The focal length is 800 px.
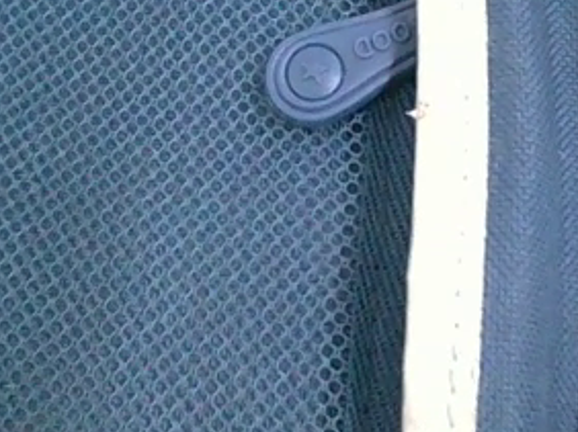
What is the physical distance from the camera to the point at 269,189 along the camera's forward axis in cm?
11.1

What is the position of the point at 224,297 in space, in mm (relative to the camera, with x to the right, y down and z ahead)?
(-8, 11, 108)

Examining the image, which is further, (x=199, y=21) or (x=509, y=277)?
(x=199, y=21)

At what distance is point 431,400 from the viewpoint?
90 millimetres

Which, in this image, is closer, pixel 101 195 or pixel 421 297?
pixel 421 297

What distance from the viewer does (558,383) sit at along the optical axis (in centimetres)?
9.4

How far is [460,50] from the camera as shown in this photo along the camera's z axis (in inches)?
3.94

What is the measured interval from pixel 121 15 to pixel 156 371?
5.3 cm

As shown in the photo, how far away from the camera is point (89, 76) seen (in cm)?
12.0

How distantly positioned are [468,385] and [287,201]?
0.036m

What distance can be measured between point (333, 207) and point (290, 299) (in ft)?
0.045

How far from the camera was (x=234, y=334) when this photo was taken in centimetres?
10.6

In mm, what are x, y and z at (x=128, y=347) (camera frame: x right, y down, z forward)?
(-21, 18, 109)

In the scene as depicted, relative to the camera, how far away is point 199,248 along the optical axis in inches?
4.34

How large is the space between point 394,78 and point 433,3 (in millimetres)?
11

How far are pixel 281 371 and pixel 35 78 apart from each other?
0.057 m

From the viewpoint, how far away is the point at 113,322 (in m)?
0.110

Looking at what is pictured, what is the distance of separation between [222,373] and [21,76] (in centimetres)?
5.4

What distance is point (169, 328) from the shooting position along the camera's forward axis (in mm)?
108

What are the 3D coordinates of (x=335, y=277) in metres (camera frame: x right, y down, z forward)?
(0.006, 0.008, 0.105)
